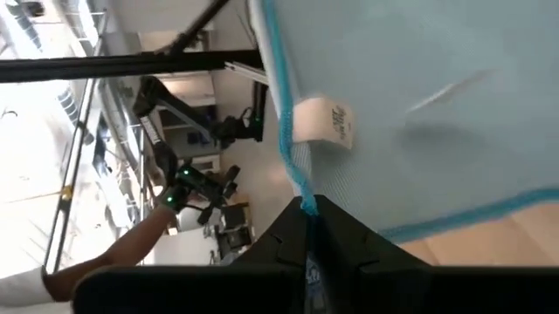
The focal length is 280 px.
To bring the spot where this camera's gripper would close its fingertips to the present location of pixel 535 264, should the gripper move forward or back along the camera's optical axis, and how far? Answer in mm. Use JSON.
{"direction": "forward", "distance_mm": 82}

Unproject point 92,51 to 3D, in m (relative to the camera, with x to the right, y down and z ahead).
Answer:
(-2.807, -1.621, 4.178)

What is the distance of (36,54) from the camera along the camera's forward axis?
329.8cm

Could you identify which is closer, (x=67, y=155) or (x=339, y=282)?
(x=339, y=282)

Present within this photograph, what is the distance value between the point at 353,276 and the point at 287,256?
0.015 meters

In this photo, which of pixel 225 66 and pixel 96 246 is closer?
pixel 225 66

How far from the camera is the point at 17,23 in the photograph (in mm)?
3153

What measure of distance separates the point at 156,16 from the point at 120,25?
25.60 inches

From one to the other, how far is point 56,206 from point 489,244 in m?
3.854

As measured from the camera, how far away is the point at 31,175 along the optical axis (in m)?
2.918

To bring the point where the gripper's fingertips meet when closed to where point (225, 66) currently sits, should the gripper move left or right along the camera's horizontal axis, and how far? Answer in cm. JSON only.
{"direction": "left", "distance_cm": 14.0}

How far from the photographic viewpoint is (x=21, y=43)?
3146 millimetres

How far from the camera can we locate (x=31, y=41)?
10.760 feet

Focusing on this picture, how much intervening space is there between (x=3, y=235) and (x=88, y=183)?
1131 mm

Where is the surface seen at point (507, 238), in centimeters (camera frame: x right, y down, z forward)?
(16.9, 5.8, 20.8)

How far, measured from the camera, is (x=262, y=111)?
2.705 ft

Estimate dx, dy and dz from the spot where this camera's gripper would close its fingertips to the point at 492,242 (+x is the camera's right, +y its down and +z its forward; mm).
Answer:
(156, 46, 110)

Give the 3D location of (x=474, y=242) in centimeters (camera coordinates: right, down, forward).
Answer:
(16.3, 6.9, 23.3)

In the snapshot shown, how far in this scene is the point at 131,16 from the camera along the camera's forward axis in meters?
4.847

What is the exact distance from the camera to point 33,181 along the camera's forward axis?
2.931 meters

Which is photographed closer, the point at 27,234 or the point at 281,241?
the point at 281,241

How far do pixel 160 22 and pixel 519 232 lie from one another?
5973 mm

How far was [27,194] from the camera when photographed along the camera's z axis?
9.270 feet

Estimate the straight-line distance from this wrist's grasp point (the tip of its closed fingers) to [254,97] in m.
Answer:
0.740

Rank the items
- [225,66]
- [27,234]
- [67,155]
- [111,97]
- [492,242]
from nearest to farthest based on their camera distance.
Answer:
[492,242]
[225,66]
[27,234]
[67,155]
[111,97]

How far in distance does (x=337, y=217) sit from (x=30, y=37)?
15.011ft

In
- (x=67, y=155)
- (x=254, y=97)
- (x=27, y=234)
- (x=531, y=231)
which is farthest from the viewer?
(x=67, y=155)
